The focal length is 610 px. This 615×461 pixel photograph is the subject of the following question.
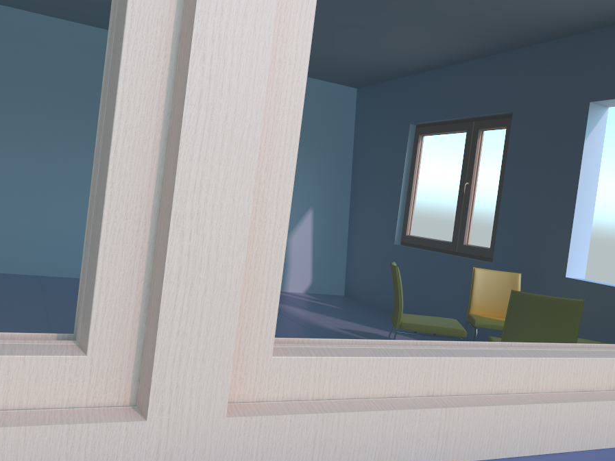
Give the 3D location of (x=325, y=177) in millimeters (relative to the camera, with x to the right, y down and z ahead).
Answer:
(211, -630, 7164)

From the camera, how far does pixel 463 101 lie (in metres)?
5.57

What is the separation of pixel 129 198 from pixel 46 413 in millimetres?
187

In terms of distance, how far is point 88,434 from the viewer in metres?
0.50

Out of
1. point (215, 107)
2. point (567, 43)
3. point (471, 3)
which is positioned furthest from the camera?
point (567, 43)

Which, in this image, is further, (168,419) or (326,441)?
(326,441)

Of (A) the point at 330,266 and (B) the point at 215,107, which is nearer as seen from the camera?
(B) the point at 215,107

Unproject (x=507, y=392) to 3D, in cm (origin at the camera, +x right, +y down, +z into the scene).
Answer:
(24, 19, 72)

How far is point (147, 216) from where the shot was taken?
0.53m

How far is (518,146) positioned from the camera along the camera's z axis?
16.0 ft

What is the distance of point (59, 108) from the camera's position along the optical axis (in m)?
5.93

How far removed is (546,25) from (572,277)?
1.84 meters

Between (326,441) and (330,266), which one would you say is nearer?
(326,441)

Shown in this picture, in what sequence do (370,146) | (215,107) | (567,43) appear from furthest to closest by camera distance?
(370,146) > (567,43) > (215,107)

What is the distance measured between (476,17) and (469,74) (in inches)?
46.2

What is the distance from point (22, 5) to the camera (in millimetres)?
5654

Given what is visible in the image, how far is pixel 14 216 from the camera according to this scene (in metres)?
5.82

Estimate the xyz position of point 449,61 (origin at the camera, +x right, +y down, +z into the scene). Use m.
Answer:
(1.32, -1.58, 5.64)

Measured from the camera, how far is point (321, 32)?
527 cm

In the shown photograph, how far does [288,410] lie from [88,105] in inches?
238

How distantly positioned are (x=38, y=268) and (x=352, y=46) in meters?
3.66

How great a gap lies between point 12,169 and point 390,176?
12.3 ft

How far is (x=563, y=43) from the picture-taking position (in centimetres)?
456
